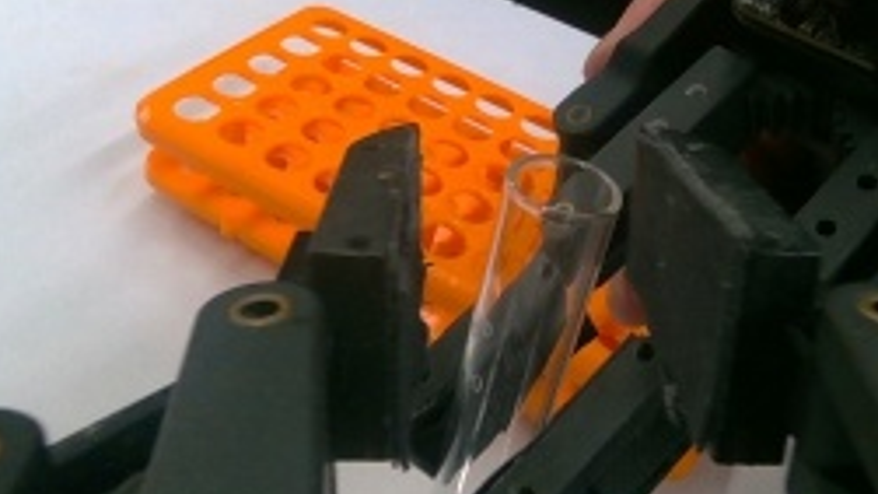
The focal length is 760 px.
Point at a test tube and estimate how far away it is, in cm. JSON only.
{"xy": [561, 197], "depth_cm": 9.1}
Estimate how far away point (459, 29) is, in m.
0.477
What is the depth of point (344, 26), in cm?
36.4
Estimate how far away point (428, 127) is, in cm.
31.4
